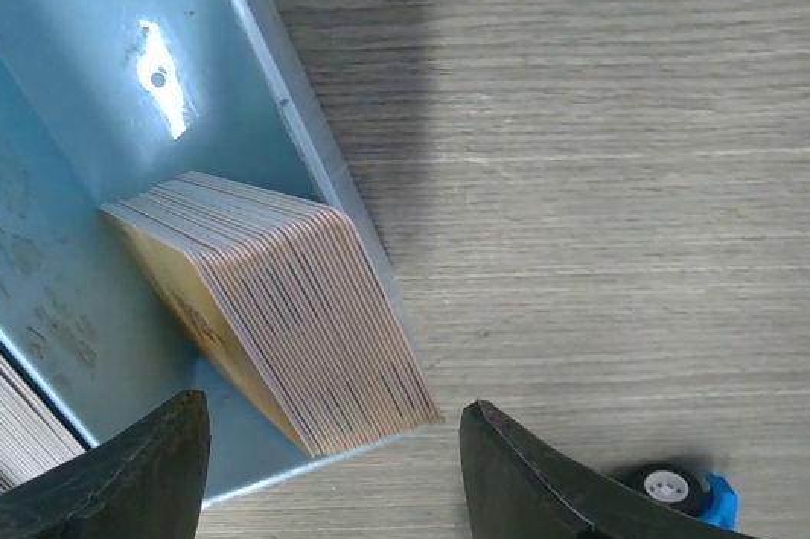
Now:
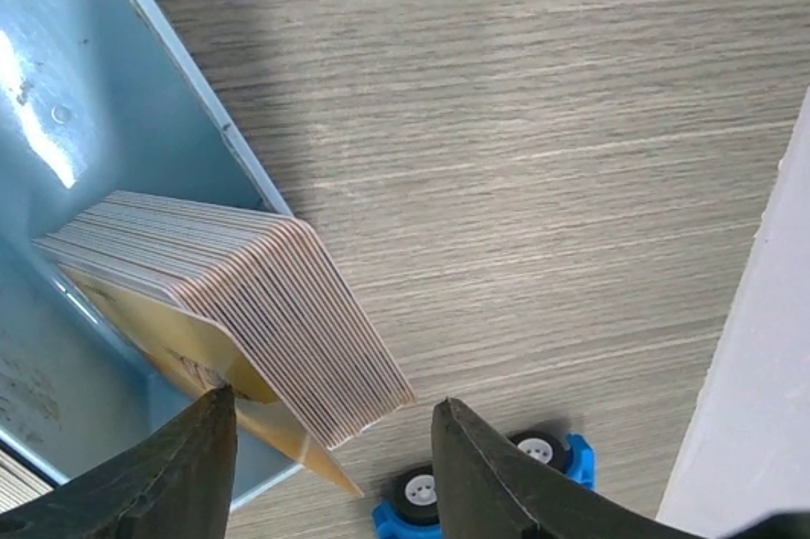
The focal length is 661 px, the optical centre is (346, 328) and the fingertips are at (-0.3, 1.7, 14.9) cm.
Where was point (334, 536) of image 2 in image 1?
[433, 538]
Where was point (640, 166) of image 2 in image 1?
out of view
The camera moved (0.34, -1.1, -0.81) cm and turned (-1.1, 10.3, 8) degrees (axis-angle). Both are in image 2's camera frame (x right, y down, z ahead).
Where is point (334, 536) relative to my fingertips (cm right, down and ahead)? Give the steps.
Same point in image 1: (433, 538)
Lens distortion: small
Without the rotation = (433, 538) rotated by (1.1, -10.3, -8) degrees = (341, 516)
Disparity in y = 516 - 536 = -20 px
Pixels from centre = 516 - 328 = 188 px
Depth = (focal length * move down - pixels from centre * move ahead) / disparity = (661 * (-1.1) - 188 * (-0.81)) / (-20) = (-727.1 - (-152.28)) / (-20) = -574.82 / (-20) = 28.7 cm
Right of the camera = (x - centre x) * depth / focal length = (334 - 346) * 28.7 / 661 = -0.5 cm
Down from the camera = (y - centre y) * depth / focal length = (536 - 328) * 28.7 / 661 = 9.0 cm
From the fingertips = (right, down, depth) - fingertips = (-0.5, 9.0, 28.7) - (-0.3, 1.7, 14.9) = (-0.2, 7.3, 13.8) cm
Would closing now pinch that exact spot? no
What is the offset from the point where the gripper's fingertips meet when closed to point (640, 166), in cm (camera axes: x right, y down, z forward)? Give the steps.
Same point in image 1: out of view, so can't triangulate
Depth ≈ 22.5 cm
Right of the camera = (x - centre x) * depth / focal length = (640 - 346) * 22.5 / 661 = 10.0 cm
Down from the camera = (y - centre y) * depth / focal length = (166 - 328) * 22.5 / 661 = -5.5 cm
From the fingertips = (right, down, depth) - fingertips = (10.0, -5.5, 22.5) - (-0.3, 1.7, 14.9) = (10.3, -7.2, 7.6) cm
Would closing now pinch that exact spot? no
